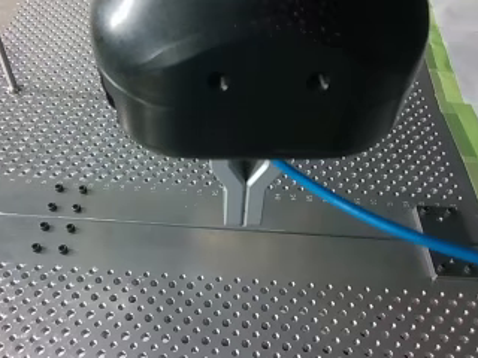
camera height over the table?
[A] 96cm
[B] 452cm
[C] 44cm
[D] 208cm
C
